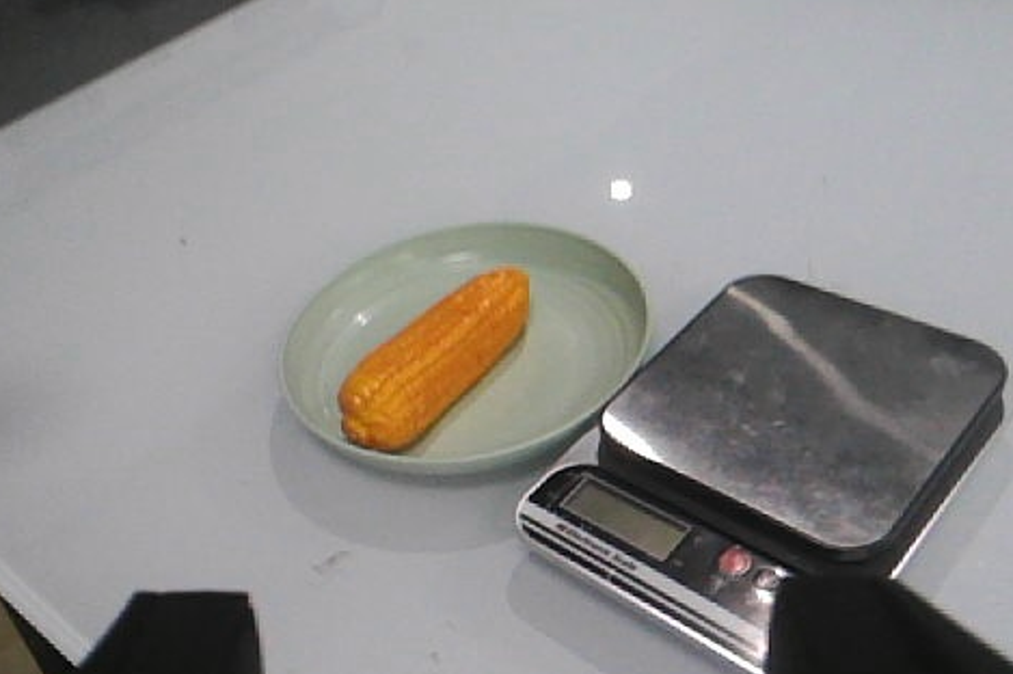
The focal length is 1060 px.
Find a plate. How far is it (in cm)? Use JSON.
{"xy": [584, 342], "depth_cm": 56.8}
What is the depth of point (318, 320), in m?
0.595
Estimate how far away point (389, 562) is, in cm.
48.0
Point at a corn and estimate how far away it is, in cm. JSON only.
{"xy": [400, 389], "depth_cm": 50.8}
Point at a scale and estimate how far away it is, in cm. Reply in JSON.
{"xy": [804, 428], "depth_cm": 45.2}
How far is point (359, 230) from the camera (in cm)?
70.4
